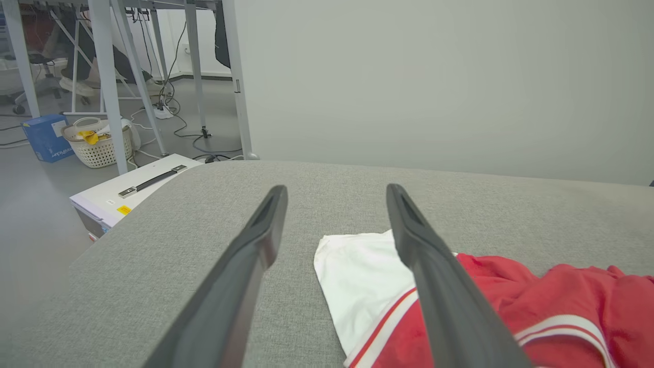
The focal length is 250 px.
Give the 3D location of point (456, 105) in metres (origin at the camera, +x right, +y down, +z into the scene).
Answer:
(0.290, -0.158, 0.551)

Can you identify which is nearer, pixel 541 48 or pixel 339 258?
pixel 339 258

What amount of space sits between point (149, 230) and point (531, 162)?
0.77 m

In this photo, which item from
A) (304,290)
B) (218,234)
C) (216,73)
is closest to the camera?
(304,290)

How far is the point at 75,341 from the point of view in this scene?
17.7 cm

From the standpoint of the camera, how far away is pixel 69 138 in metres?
0.94

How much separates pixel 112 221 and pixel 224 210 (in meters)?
0.42

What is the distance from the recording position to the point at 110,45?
0.71 meters

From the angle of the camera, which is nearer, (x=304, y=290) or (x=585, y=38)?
(x=304, y=290)

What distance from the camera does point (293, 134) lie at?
64.9 cm

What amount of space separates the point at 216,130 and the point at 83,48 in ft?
3.53

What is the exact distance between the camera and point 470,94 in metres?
0.54

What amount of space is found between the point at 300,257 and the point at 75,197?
0.70m

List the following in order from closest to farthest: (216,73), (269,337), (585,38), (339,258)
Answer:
(269,337), (339,258), (585,38), (216,73)

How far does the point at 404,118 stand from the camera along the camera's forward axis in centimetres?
58.5

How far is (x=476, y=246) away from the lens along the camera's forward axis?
267 millimetres

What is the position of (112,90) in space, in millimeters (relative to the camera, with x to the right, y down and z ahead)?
(-677, -269, 765)

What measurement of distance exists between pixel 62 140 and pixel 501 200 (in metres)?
1.58

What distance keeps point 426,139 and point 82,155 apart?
4.192 feet

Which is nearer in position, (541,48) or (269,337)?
(269,337)

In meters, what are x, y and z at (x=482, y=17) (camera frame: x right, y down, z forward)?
(0.300, -0.304, 0.464)

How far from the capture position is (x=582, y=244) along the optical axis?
272 millimetres

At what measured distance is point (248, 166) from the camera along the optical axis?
1.396ft
